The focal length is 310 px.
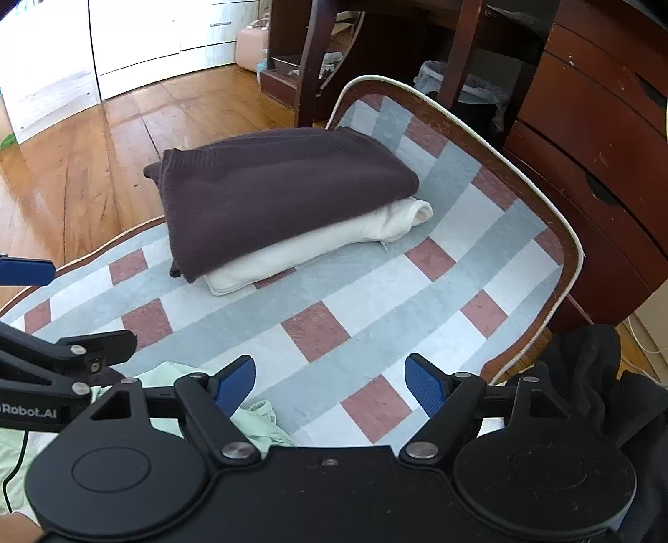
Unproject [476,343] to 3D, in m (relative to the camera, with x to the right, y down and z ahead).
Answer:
(0.235, 0.082, 0.433)

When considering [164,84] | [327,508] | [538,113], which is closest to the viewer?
[327,508]

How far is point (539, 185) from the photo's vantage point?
372 millimetres

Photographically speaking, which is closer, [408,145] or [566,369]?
[566,369]

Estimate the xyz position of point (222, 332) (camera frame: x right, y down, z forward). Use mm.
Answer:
(-135, 56, 401)

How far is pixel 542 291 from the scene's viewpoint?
0.426 metres

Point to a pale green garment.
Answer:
(259, 422)

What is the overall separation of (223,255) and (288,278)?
0.366ft

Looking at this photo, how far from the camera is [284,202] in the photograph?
401 millimetres

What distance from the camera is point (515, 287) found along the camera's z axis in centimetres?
45.2

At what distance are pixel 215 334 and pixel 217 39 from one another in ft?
4.558

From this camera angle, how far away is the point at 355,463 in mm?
54

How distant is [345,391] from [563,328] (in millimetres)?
412

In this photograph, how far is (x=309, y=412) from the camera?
35.3 centimetres

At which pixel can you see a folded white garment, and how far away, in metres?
[334,247], 0.466 metres

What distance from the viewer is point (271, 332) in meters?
0.409

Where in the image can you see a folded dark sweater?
[276, 188]

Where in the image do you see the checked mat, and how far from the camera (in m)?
[376,293], 0.462 m

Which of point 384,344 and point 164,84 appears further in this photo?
point 164,84

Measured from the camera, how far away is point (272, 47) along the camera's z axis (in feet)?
2.738

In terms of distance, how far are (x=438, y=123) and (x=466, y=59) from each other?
115 mm
